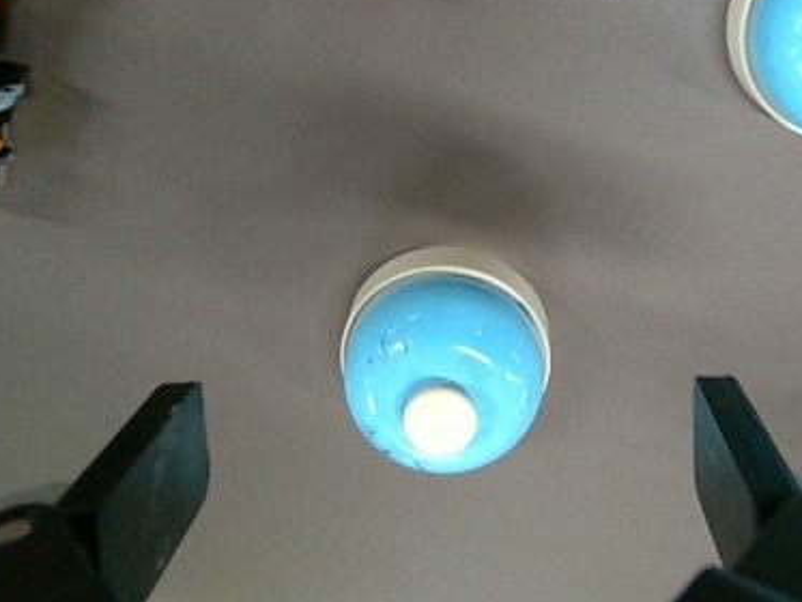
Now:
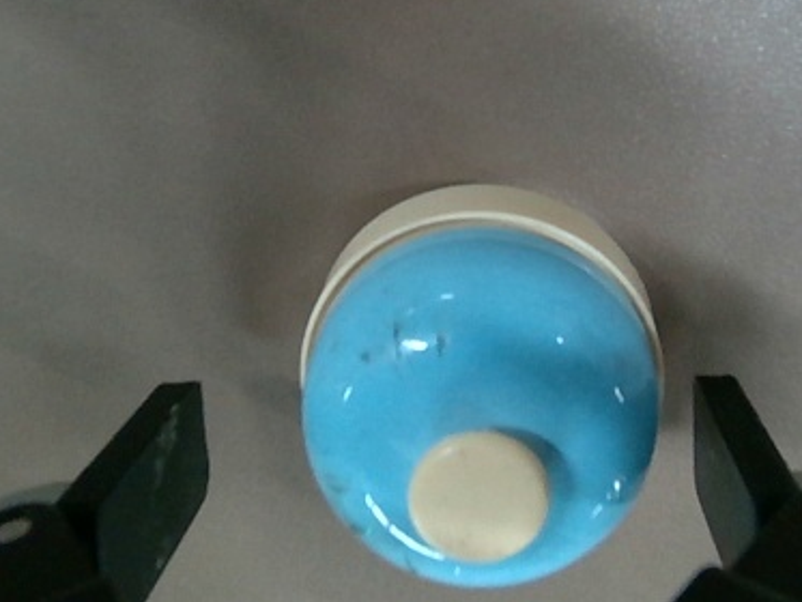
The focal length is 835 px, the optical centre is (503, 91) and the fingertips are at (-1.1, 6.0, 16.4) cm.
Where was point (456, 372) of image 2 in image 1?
[418, 359]
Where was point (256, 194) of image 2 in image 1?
[298, 279]
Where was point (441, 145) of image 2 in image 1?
[398, 231]
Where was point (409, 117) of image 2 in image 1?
[375, 219]
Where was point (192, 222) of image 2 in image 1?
[263, 304]
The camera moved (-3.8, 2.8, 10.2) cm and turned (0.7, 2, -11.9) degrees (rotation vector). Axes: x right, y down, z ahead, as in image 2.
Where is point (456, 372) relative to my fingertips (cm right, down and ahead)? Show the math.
Same point in image 1: (418, 359)
Lens distortion: small
With the camera's turn undone = (418, 359) rotated by (-0.7, -2, 11.9) degrees = (333, 345)
Parallax in x = 333 − 456 = -123 px
Pixels from centre = 333 − 503 = -170 px
Depth = (focal length × move right − pixels from centre × move ahead) ÷ parallax = (835 × (-3.8) − (-170) × 10.2) ÷ (-123) = (-3173 − (-1734)) ÷ (-123) = -1439 ÷ (-123) = 11.7 cm
Right of the camera = (x − centre x) × depth ÷ focal length = (456 − 503) × 11.7 ÷ 835 = -0.7 cm
Down from the camera = (y − centre y) × depth ÷ focal length = (372 − 91) × 11.7 ÷ 835 = 3.9 cm
Offset = (right, down, depth) − fingertips = (-0.7, 3.9, 11.7) − (-1.1, 6.0, 16.4) = (0.4, -2.1, -4.7) cm
Between the fingers? no
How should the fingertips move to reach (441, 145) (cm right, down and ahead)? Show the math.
Same point in image 1: (398, 231)
Lens distortion: small
With the camera's turn undone = (398, 231) rotated by (-0.7, -2, 11.9) degrees = (340, 214)
Parallax in x = 340 − 441 = -101 px
Pixels from centre = 340 − 503 = -163 px
Depth = (focal length × move right − pixels from centre × move ahead) ÷ parallax = (835 × (-3.8) − (-163) × 10.2) ÷ (-101) = (-3173 − (-1662.6)) ÷ (-101) = -1510.4 ÷ (-101) = 15.0 cm
Right of the camera = (x − centre x) × depth ÷ focal length = (441 − 503) × 15.0 ÷ 835 = -1.1 cm
Down from the camera = (y − centre y) × depth ÷ focal length = (145 − 91) × 15.0 ÷ 835 = 1.0 cm
Offset = (right, down, depth) − fingertips = (-1.1, 1.0, 15.0) − (-1.1, 6.0, 16.4) = (0.0, -5.0, -1.4) cm
Between the fingers? no
